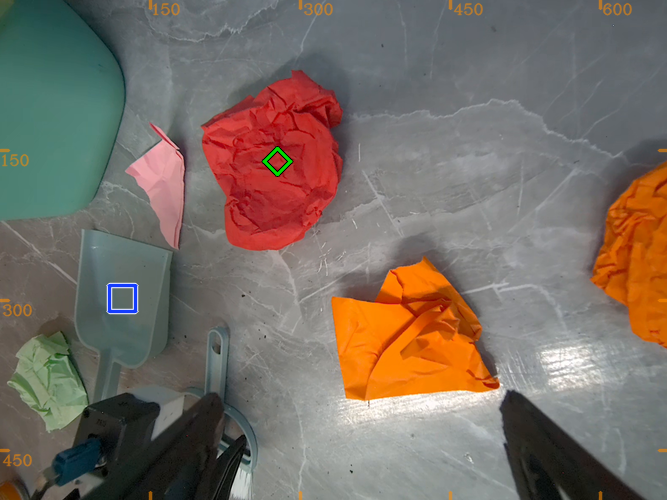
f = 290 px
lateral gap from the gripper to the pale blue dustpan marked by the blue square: 0.263 meters left.
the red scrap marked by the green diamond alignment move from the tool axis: 0.057 meters left / 0.046 meters up.
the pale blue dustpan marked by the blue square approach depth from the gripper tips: 0.198 meters.
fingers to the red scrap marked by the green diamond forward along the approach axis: 0.145 meters.
